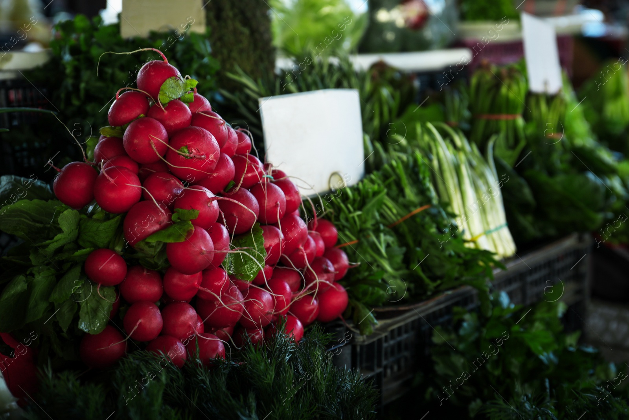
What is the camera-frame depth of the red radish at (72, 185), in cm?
73.8
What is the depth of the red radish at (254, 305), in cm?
76.5
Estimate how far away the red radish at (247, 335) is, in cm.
76.3
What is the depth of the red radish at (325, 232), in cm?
84.5
